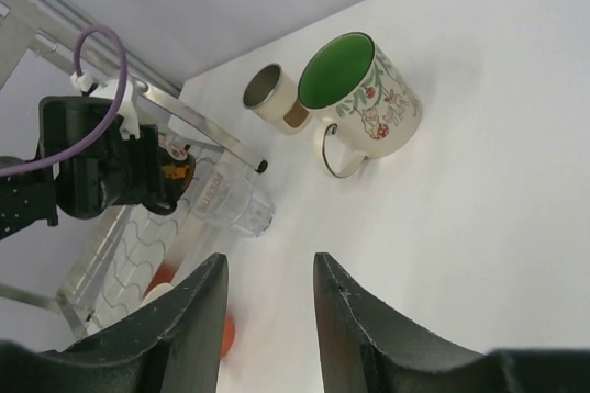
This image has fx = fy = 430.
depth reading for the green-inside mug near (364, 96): 43.9 centimeters
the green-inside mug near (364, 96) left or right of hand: Right
